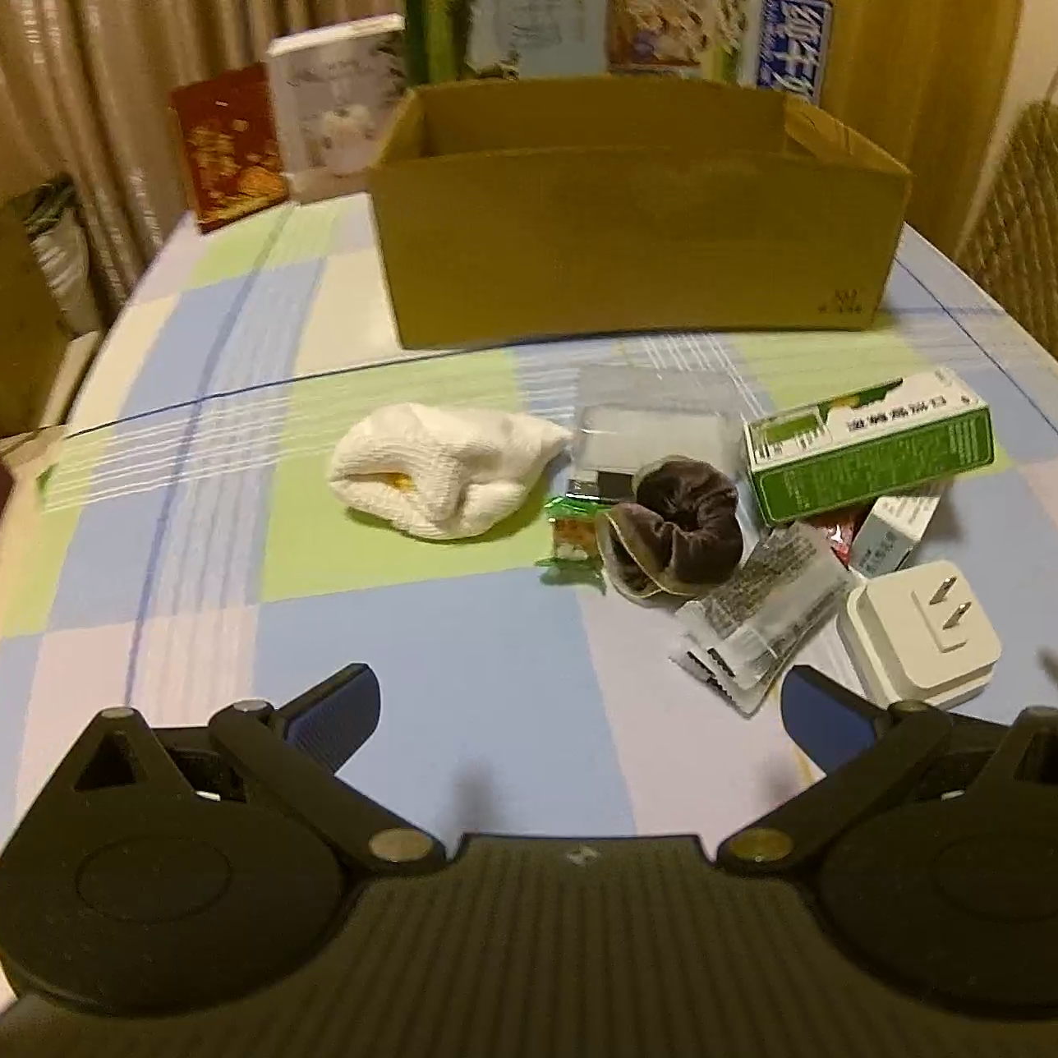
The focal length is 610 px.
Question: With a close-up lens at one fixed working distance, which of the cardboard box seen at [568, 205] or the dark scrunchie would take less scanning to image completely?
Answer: the dark scrunchie

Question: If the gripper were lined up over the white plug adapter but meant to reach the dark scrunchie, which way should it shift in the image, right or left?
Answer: left

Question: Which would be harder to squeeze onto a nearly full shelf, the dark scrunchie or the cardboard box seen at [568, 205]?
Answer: the cardboard box

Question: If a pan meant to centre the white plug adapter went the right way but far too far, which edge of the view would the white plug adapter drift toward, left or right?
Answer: left

